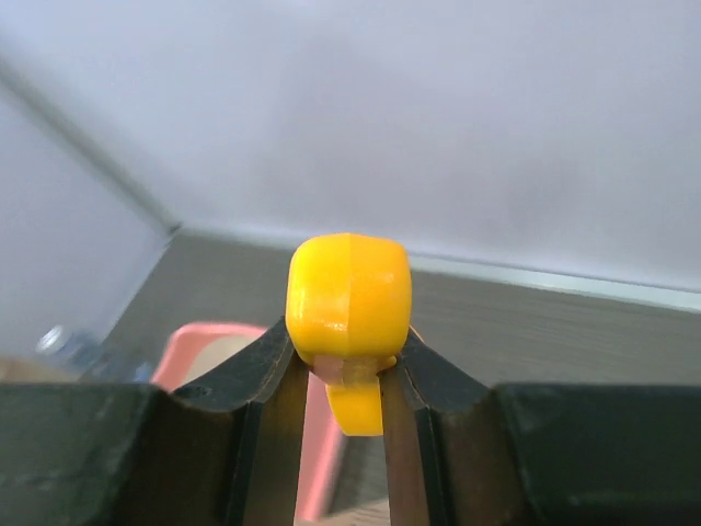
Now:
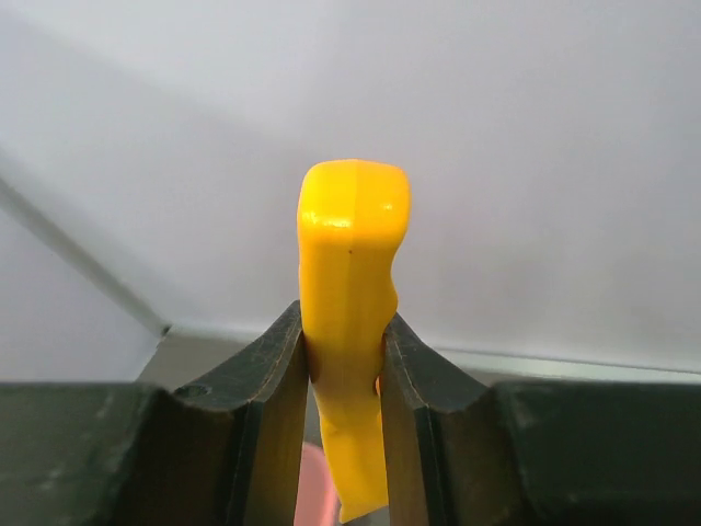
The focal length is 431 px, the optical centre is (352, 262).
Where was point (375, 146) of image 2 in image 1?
[401, 34]
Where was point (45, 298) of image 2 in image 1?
[52, 191]
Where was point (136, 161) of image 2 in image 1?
[139, 44]
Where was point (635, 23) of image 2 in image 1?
out of view
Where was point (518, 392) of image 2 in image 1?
on the gripper
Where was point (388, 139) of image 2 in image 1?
[416, 27]
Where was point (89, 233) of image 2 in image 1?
[92, 126]
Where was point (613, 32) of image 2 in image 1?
out of view
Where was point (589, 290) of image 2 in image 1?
[607, 204]
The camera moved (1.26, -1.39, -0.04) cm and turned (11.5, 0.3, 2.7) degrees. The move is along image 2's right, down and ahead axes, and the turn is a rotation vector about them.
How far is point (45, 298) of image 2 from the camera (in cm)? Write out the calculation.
Same point in image 1: (52, 191)
Lens distortion: small
Corrected for the turn = (52, 191) rotated by (-11.5, -0.3, -2.7) degrees = (51, 292)
Shift in x = 51 − 45 = 6 px, too small to triangulate
Depth ≈ 82.7 cm
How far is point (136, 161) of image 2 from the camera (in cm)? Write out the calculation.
Same point in image 1: (139, 44)
Lens distortion: small
Corrected for the turn = (139, 44) rotated by (-11.5, -0.3, -2.7) degrees = (144, 153)
Shift in x = 144 − 136 = 8 px, too small to triangulate
Depth ≈ 60.4 cm
